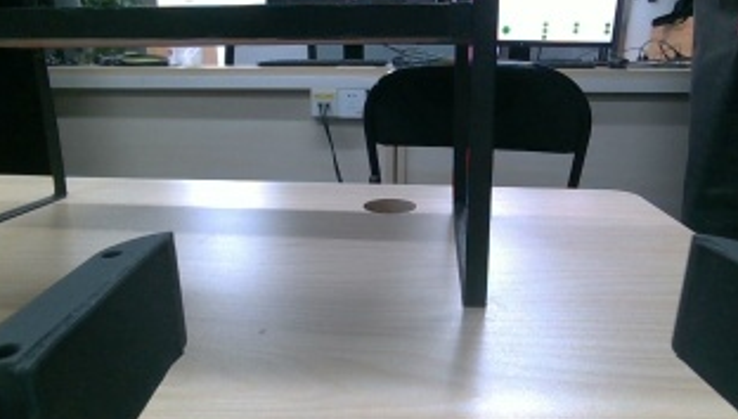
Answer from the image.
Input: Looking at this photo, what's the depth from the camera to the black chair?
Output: Roughly 98.9cm.
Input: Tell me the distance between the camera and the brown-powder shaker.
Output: Brown-powder shaker not visible.
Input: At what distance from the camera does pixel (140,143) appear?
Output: Roughly 167.3cm.
